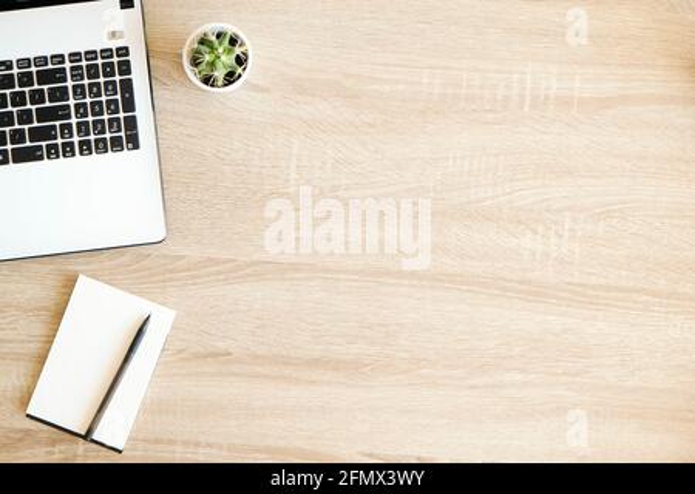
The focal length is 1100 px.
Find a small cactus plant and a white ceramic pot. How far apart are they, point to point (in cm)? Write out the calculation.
Small cactus plant: pixel (220, 57), depth ≈ 104.2 cm
White ceramic pot: pixel (193, 45), depth ≈ 105.8 cm
Difference in the image plane ≈ 3.1 cm
Depth difference = 105.8 − 104.2 = 1.6 cm
Total distance = √(difference in the image plane² + depth difference²) = √(3.1² + 1.6²) = 3.5 cm
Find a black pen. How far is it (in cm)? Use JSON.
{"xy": [118, 378], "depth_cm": 106.1}
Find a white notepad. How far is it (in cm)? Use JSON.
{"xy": [99, 362], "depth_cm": 106.9}
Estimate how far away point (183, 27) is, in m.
1.08
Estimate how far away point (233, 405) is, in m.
1.07
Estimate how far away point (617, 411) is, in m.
1.08
